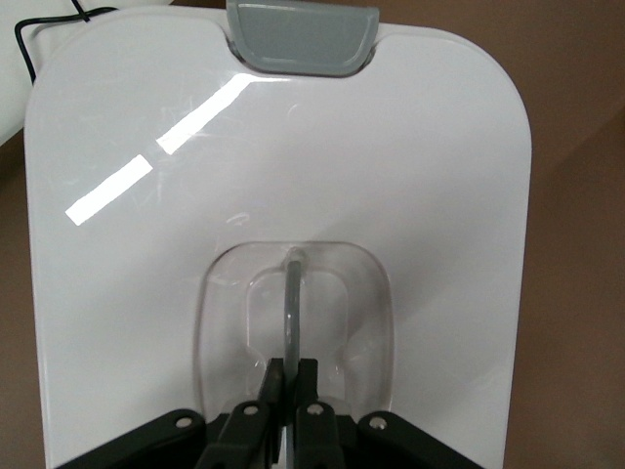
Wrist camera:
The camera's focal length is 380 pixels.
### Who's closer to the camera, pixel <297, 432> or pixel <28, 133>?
Pixel <297, 432>.

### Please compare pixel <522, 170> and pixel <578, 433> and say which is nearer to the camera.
Pixel <522, 170>.

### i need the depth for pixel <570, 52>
~0.469 metres.

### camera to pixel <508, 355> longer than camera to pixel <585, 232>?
No.

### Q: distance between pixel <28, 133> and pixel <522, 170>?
~0.222 metres.

